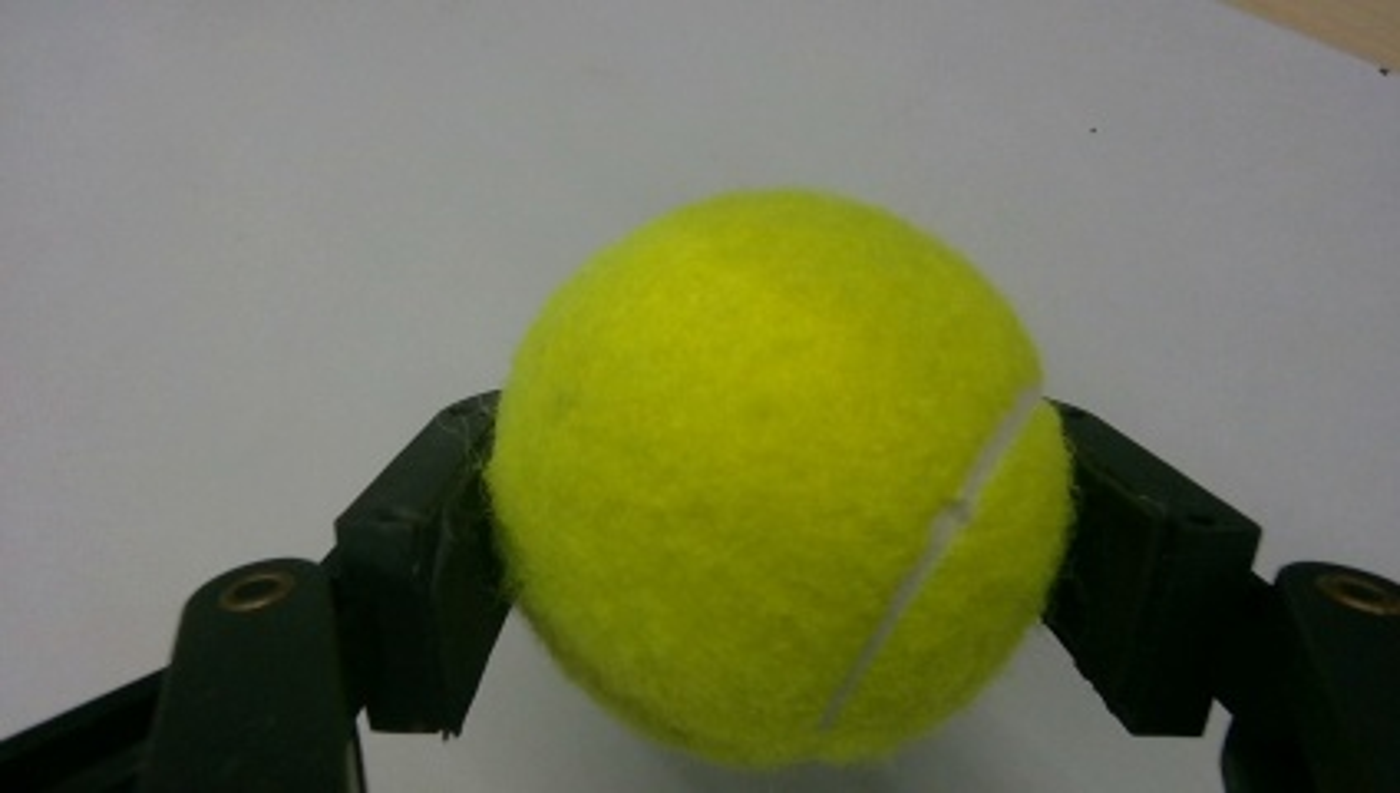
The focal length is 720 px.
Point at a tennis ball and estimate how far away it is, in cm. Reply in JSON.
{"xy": [780, 464], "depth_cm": 6.3}
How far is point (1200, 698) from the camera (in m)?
0.072
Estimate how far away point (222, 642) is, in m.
0.058
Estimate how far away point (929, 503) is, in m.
0.064
